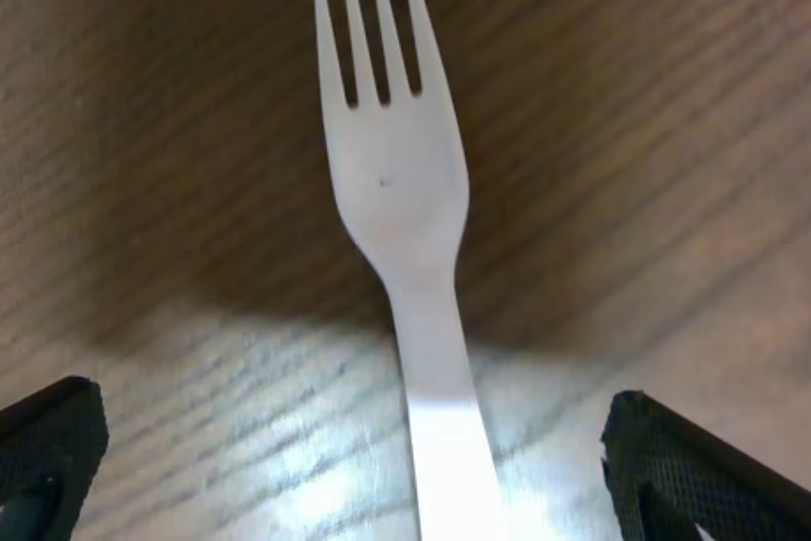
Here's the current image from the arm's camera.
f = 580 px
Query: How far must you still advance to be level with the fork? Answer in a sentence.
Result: For the fingertips to be even with the fork, the arm must advance 3.4cm.
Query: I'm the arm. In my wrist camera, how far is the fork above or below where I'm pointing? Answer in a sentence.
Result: From the hand camera's perspective, the fork is offset from the gripper centerline by 3.7cm up.
